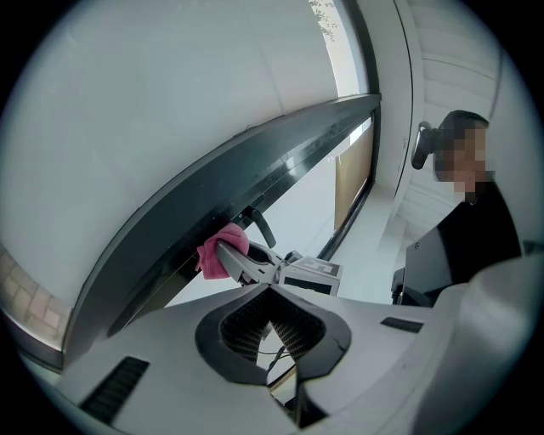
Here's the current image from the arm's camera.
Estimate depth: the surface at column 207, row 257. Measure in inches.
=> roughly 8.1 inches
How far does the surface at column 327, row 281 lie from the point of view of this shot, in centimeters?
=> roughly 13.2 centimeters
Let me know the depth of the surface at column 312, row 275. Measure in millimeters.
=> roughly 136 millimeters
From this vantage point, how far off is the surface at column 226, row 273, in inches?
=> roughly 8.0 inches
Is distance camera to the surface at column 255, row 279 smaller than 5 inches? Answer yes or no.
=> no
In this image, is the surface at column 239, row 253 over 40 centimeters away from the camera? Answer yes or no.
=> no
